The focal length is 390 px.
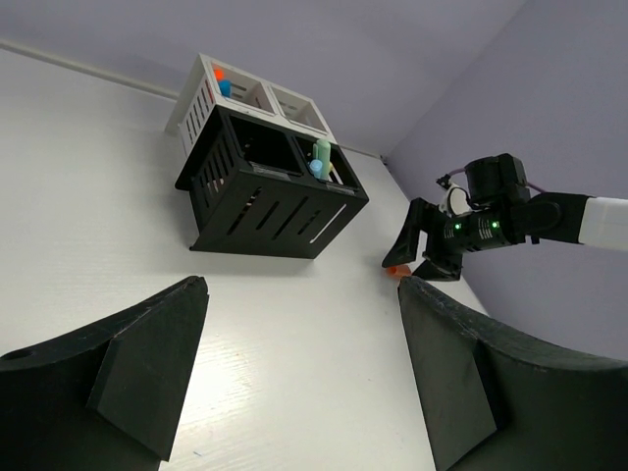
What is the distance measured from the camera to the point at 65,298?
322 mm

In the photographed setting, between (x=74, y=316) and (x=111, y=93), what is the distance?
35.0cm

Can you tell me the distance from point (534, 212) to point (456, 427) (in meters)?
0.444

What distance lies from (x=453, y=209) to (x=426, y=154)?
1.321 feet

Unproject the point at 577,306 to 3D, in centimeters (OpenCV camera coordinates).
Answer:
(48.3, 12.1, 70.4)

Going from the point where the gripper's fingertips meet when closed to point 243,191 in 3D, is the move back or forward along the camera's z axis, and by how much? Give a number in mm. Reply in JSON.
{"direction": "forward", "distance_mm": 237}

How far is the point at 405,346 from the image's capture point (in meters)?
0.549

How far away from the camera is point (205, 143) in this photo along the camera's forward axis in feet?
1.451

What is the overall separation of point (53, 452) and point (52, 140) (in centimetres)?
45.2

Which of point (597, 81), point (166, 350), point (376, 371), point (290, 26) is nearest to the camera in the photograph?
point (166, 350)

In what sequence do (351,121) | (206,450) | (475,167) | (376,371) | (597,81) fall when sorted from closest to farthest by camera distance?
(206,450) < (376,371) < (475,167) < (597,81) < (351,121)

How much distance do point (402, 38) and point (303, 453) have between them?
732mm

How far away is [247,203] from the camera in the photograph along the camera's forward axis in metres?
0.409

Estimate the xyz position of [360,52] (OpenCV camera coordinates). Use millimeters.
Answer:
(84, -362, 734)

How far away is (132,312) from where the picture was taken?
105 mm

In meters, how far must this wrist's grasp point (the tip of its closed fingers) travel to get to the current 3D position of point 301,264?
0.382

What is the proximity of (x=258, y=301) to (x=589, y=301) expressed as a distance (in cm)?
61.5

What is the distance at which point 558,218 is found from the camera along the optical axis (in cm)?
44.0

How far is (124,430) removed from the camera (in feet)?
0.285

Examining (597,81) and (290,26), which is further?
(597,81)

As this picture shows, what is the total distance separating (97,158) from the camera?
43.9 centimetres

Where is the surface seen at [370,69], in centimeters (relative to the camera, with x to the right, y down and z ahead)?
(10.9, -34.8, 77.5)

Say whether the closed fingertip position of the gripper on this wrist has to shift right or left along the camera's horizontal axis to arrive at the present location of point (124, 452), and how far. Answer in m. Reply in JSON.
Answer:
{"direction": "left", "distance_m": 0.039}

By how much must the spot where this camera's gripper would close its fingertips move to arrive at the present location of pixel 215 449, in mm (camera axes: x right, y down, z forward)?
(-78, 157, 166)

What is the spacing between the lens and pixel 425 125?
0.954 metres

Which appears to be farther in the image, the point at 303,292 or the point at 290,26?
the point at 290,26

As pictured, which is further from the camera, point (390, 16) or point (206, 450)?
point (390, 16)
